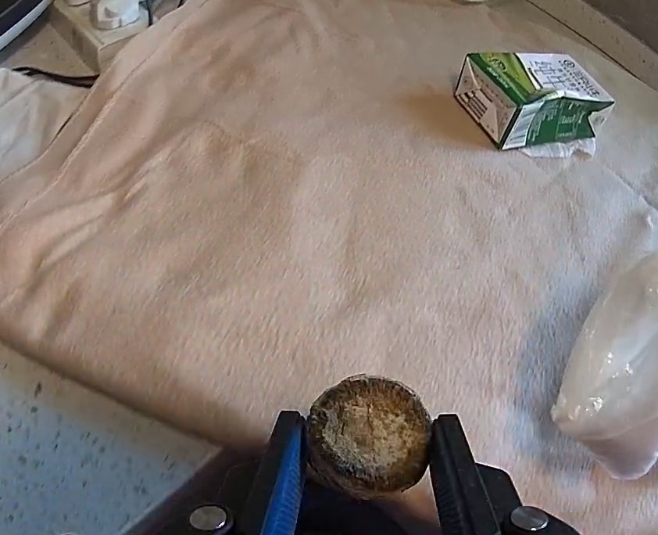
distant one of the pink towel at (284,202), the spot at (464,404) = the pink towel at (284,202)
point-to-point distance the spot at (146,163)–the spot at (308,208) = 9 centimetres
depth order the spot at (620,178) vs the spot at (308,208) - farther = the spot at (620,178)
camera distance the spot at (146,163) minus the spot at (620,522) = 7 centimetres
range delta the spot at (535,337) minus the spot at (544,477) = 4 centimetres
distance the pink towel at (284,202) to the spot at (620,178) = 26 centimetres
